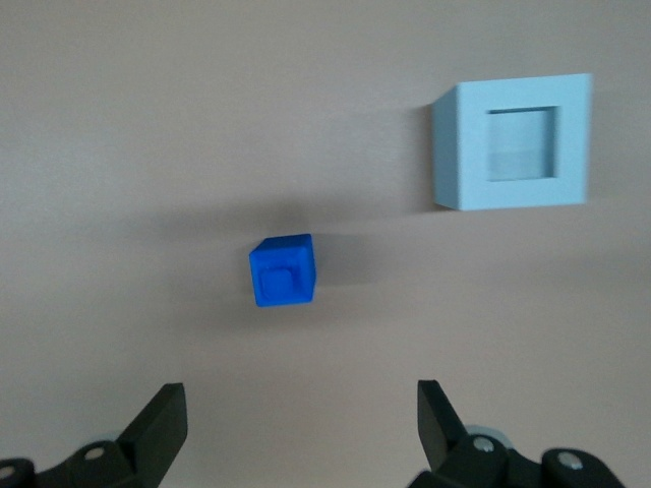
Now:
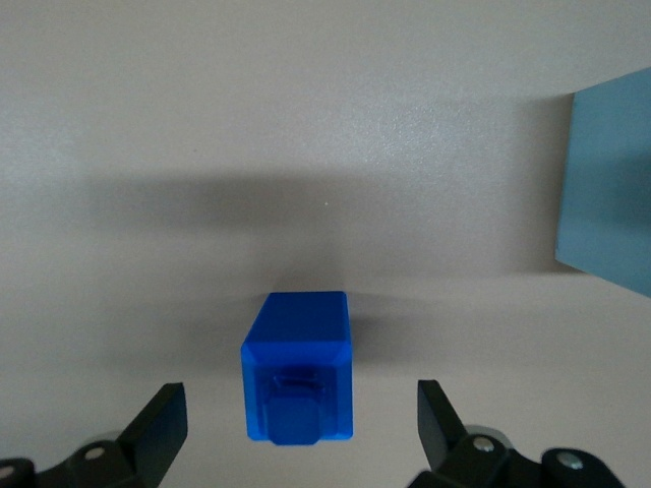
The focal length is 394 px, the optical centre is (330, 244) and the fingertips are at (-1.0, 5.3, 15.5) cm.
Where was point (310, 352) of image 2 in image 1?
[286, 254]
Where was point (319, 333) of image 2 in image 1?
[292, 246]
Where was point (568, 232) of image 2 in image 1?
[436, 184]
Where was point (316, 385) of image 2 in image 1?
[291, 270]
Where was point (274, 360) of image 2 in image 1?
[267, 261]
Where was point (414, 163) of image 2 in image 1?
[343, 152]
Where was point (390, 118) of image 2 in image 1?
[325, 128]
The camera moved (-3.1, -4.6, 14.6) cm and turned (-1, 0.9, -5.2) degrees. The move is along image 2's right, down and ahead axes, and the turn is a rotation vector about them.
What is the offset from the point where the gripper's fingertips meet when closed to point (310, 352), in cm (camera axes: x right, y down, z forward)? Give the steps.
Match in image 1: (286, 254)
Lens distortion: small
Without the rotation = (286, 254) rotated by (1, -0.9, 5.2) degrees = (279, 243)
Disparity in y = 243 - 352 = -109 px
Pixels from centre = 243 - 244 = -1 px
Depth = (focal length * move down - pixels from centre * move ahead) / disparity = (394 * (-4.6) - (-1) * 14.6) / (-109) = (-1812.4 - (-14.6)) / (-109) = -1797.8 / (-109) = 16.5 cm
Right of the camera = (x - centre x) * depth / focal length = (310 - 330) * 16.5 / 394 = -0.8 cm
Down from the camera = (y - centre y) * depth / focal length = (352 - 244) * 16.5 / 394 = 4.5 cm
Offset = (right, down, depth) - fingertips = (-0.8, 4.5, 16.5) - (-1.0, 5.3, 15.5) = (0.2, -0.8, 1.0) cm
Between the fingers? maybe
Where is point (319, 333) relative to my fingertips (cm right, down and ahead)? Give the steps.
Match in image 1: (292, 246)
Lens distortion: small
Without the rotation = (292, 246) rotated by (1, -0.9, 5.2) degrees = (286, 235)
Disparity in y = 235 - 333 = -98 px
Pixels from centre = 235 - 244 = -9 px
Depth = (focal length * move down - pixels from centre * move ahead) / disparity = (394 * (-4.6) - (-9) * 14.6) / (-98) = (-1812.4 - (-131.4)) / (-98) = -1681 / (-98) = 17.2 cm
Right of the camera = (x - centre x) * depth / focal length = (319 - 330) * 17.2 / 394 = -0.5 cm
Down from the camera = (y - centre y) * depth / focal length = (333 - 244) * 17.2 / 394 = 3.9 cm
Offset = (right, down, depth) - fingertips = (-0.5, 3.9, 17.2) - (-1.0, 5.3, 15.5) = (0.5, -1.4, 1.7) cm
Between the fingers? no
